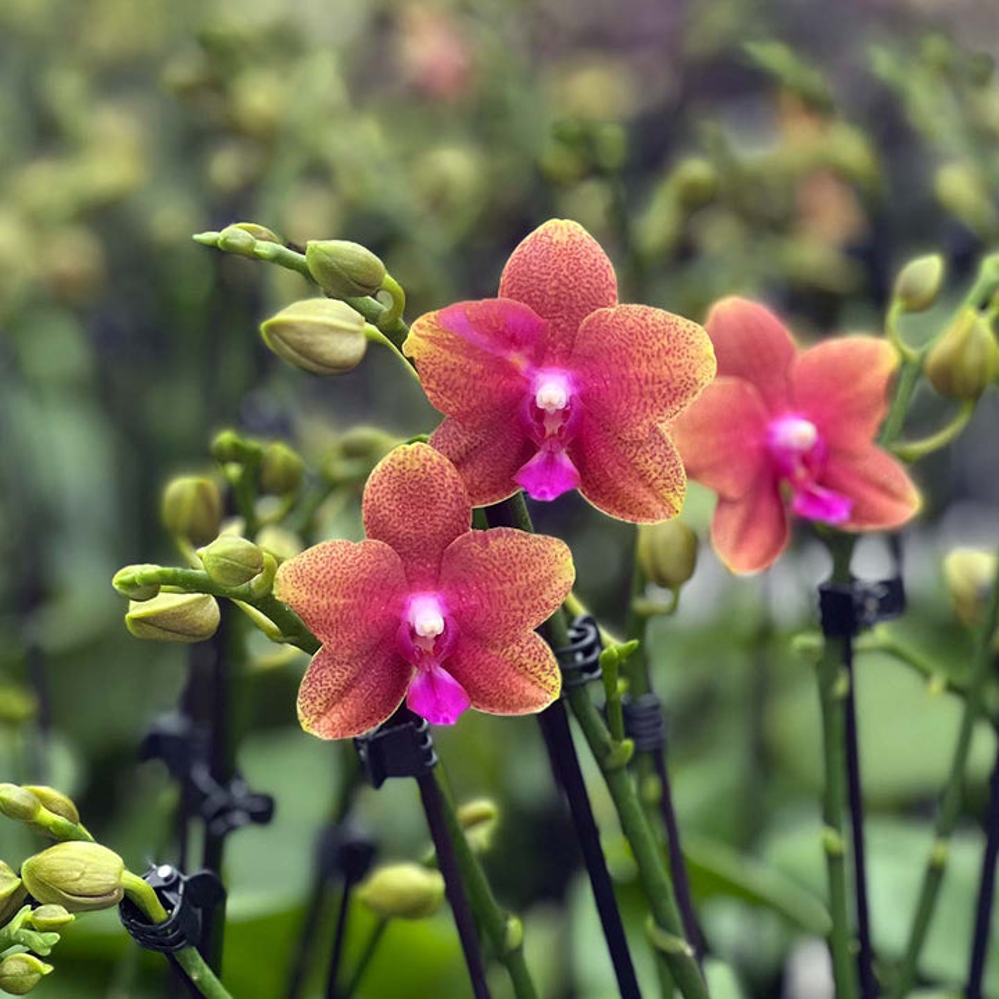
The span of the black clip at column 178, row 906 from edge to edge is 1.5 cm.
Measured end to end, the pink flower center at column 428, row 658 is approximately 2.3 cm.
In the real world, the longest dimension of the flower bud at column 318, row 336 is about 2.0 cm.
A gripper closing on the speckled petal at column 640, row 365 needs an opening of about 2.5 cm.
